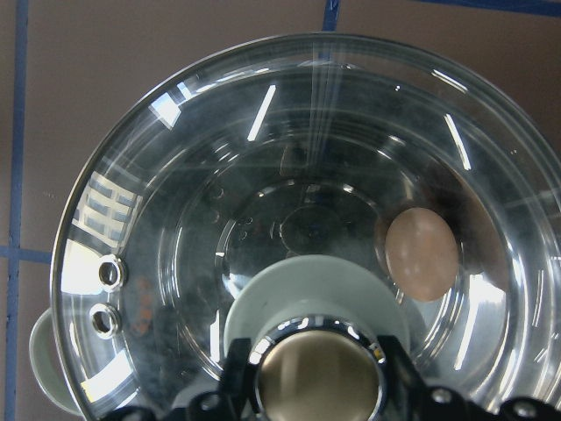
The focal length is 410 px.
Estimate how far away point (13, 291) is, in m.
0.350
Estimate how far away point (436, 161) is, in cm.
21.4
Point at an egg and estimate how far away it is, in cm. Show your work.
Pixel: (422, 249)
Edge pixels: (421, 208), (421, 300)
Size in the image = 300 - 208 = 92 px
True size ≈ 5.6 cm
Depth = focal length * true size / size in the image = 410 * 5.6 / 92 = 25.0 cm
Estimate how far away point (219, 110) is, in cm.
19.9
